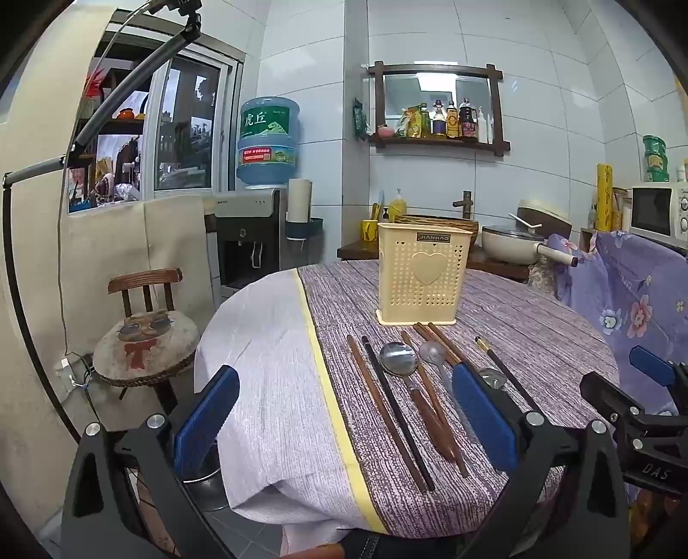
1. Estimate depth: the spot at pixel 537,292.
575 mm, roughly.
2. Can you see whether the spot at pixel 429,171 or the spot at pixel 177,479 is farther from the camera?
The spot at pixel 429,171, it's more distant.
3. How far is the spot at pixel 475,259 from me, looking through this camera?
930 mm.
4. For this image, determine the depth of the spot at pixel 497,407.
Somewhere near 71 mm.
